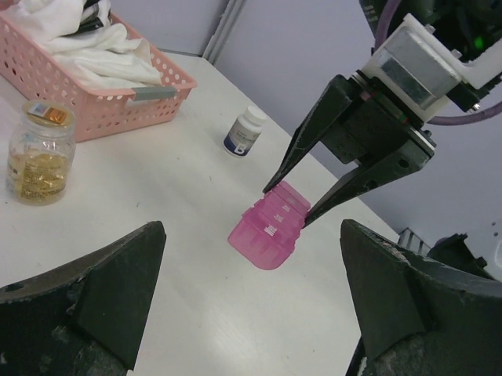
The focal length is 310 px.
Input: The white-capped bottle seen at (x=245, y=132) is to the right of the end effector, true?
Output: No
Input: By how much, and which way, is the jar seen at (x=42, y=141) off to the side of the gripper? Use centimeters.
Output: 17.9 cm to the left
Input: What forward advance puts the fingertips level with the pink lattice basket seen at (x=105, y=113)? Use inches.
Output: Approx. 9.2 in
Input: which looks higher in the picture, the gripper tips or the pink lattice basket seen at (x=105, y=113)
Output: The pink lattice basket seen at (x=105, y=113)
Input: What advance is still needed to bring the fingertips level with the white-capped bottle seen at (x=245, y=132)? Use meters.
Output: Approx. 0.334 m
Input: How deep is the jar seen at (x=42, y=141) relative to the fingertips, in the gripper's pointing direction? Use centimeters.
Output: Approx. 11.6 cm
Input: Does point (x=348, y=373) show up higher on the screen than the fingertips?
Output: No
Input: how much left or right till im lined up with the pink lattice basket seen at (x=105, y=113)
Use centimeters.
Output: 18.3 cm to the left
